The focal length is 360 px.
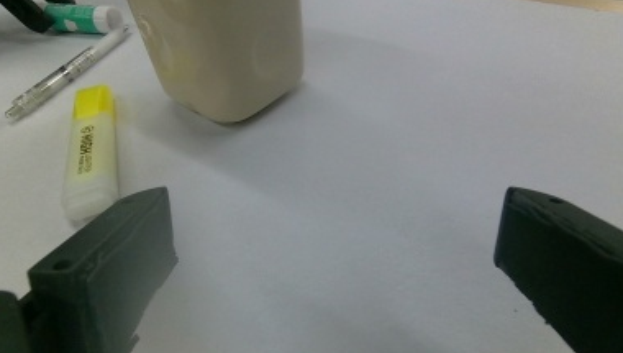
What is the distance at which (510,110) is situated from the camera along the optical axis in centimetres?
22.0

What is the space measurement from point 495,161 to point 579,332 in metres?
0.13

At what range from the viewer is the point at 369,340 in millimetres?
129

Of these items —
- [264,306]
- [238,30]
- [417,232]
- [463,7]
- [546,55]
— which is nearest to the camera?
[264,306]

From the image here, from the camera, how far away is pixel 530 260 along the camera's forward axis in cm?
8.3

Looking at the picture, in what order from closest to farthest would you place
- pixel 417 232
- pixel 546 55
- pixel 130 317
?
pixel 130 317, pixel 417 232, pixel 546 55

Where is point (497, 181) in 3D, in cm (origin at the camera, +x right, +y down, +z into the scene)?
(9.3, 0.2, 18.0)

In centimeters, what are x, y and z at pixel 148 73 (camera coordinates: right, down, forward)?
(-13.1, -8.3, 28.1)

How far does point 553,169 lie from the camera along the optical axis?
184mm

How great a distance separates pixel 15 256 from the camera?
6.37 inches

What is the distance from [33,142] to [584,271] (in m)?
0.28

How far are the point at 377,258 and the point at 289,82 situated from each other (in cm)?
13.2

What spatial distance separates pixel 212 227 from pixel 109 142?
0.292 ft

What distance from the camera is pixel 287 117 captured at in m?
0.23

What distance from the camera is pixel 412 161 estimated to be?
19.4 cm

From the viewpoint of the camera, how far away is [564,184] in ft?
0.58

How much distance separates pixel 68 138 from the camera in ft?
0.74

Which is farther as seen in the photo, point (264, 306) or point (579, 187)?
point (579, 187)

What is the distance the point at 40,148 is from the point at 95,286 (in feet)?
0.70

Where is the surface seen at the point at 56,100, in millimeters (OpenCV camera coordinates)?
(-192, -57, 259)

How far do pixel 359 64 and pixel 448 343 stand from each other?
204 millimetres

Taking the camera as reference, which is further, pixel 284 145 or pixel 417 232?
pixel 284 145

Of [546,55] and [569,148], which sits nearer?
[569,148]
